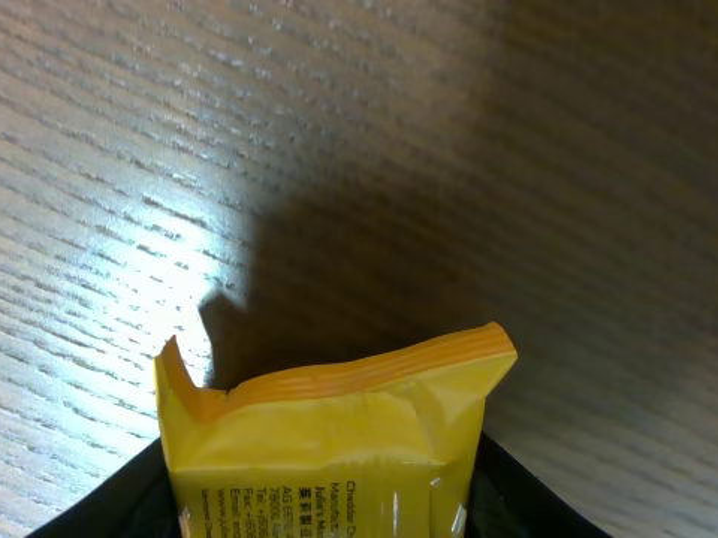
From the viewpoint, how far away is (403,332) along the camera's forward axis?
3.68 inches

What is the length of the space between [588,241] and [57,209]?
9.6cm

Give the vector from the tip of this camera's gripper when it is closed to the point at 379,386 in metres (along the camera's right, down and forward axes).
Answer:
(0.011, -0.015, -0.018)

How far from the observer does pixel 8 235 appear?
85mm

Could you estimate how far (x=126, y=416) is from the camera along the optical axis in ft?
0.316

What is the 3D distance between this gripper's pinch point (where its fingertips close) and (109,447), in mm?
45

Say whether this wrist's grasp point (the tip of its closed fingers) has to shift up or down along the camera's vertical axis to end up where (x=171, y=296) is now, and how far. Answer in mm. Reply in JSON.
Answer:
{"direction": "up", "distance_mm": 28}

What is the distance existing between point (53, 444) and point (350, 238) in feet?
0.252

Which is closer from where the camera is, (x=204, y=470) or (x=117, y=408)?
(x=204, y=470)

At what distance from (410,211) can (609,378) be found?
0.052 metres

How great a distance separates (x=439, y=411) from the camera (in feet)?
0.242

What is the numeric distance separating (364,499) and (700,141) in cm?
8.1

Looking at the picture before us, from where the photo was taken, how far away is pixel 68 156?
8.1 centimetres

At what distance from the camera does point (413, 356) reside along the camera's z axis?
8.2 centimetres

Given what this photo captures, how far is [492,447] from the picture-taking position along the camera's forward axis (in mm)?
79

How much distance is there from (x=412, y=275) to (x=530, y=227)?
2.3cm

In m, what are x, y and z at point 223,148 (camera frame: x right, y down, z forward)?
(-0.023, -0.021, 0.083)

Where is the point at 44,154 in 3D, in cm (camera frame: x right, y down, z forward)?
(-5.5, -2.0, 8.1)

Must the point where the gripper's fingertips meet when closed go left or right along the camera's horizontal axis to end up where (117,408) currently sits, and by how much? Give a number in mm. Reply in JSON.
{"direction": "left", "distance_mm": 41}

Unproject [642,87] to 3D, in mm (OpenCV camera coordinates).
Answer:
(47, -30, 83)

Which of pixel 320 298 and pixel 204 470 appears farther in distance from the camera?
pixel 320 298

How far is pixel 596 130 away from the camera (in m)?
0.085

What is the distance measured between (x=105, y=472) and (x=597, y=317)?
0.105 metres

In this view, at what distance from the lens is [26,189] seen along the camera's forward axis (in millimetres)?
83

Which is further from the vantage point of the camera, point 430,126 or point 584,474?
point 584,474
